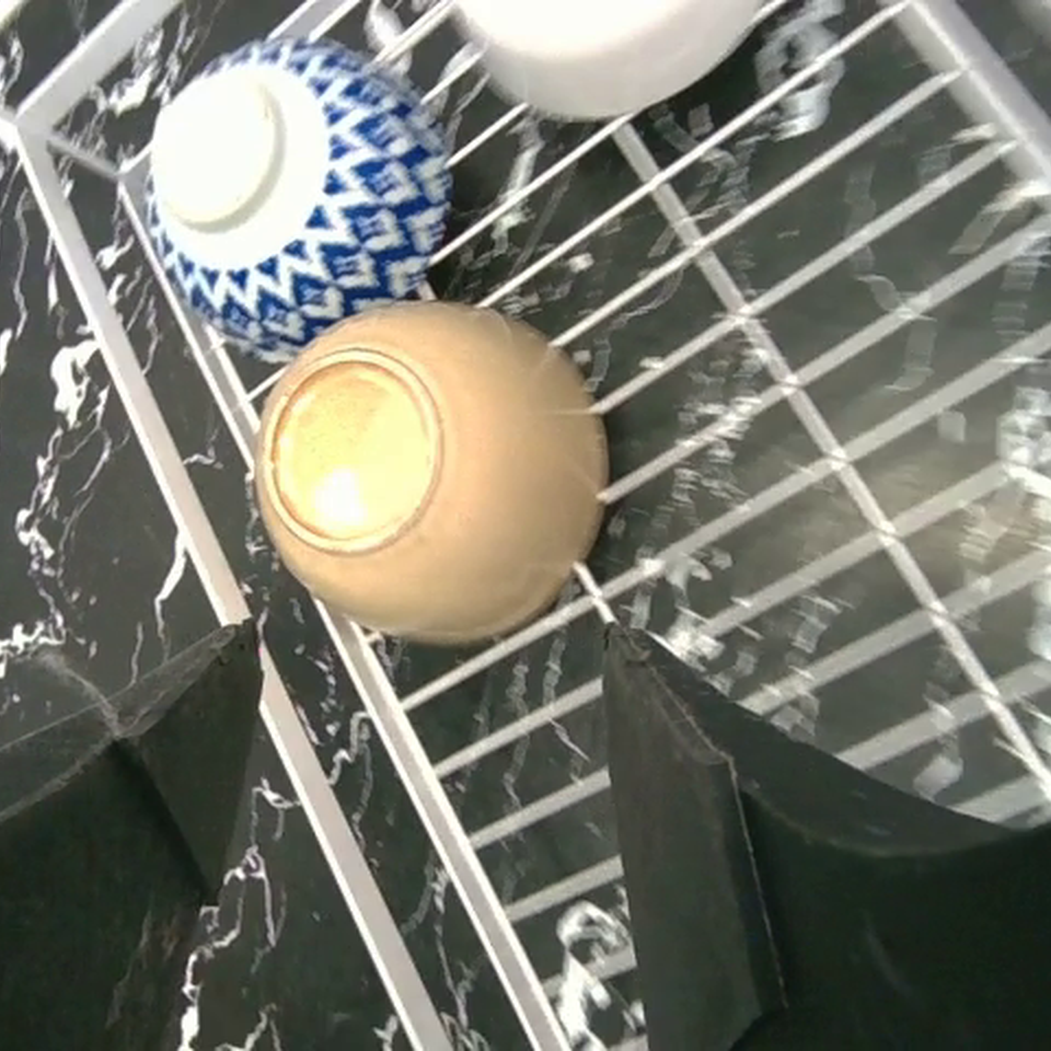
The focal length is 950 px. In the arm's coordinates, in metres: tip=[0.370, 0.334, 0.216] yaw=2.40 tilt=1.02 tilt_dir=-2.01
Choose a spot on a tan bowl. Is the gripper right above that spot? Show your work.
Tan bowl: at (434, 467)
Going straight down, the gripper lands at: (702, 623)
Offset right in the picture ≈ -0.048 m
Offset up in the picture ≈ 0.044 m
Picture right, in the arm's axes = (cos(yaw), sin(yaw)) = (cos(2.40), sin(2.40)) = (-0.737, 0.675)
Picture up, in the arm's axes = (-sin(yaw), cos(yaw)) = (-0.675, -0.737)
Move = offset right × picture right + offset up × picture up = -0.048 × (-0.737, 0.675) + 0.044 × (-0.675, -0.737) = (0.006, -0.065) m
Target = tip + move = (0.370, 0.334) + (0.006, -0.065) = (0.376, 0.269) m
Distance to move = √(0.006² + (-0.065)²) = 0.065 m
Lined up (within 0.02 m)? 0.065 ≥ 0.02, so no
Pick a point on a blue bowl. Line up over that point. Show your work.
Blue bowl: at (296, 169)
Going straight down, the gripper lands at: (702, 623)
Offset right in the picture ≈ -0.101 m
Offset up in the picture ≈ 0.142 m
Picture right, in the arm's axes = (cos(yaw), sin(yaw)) = (cos(2.40), sin(2.40)) = (-0.737, 0.675)
Picture up, in the arm's axes = (-sin(yaw), cos(yaw)) = (-0.675, -0.737)
Move = offset right × picture right + offset up × picture up = -0.101 × (-0.737, 0.675) + 0.142 × (-0.675, -0.737) = (-0.021, -0.173) m
Target = tip + move = (0.370, 0.334) + (-0.021, -0.173) = (0.349, 0.161) m
Distance to move = √((-0.021)² + (-0.173)²) = 0.174 m
Lined up to begin with (within 0.02 m)? 0.174 ≥ 0.02, so no
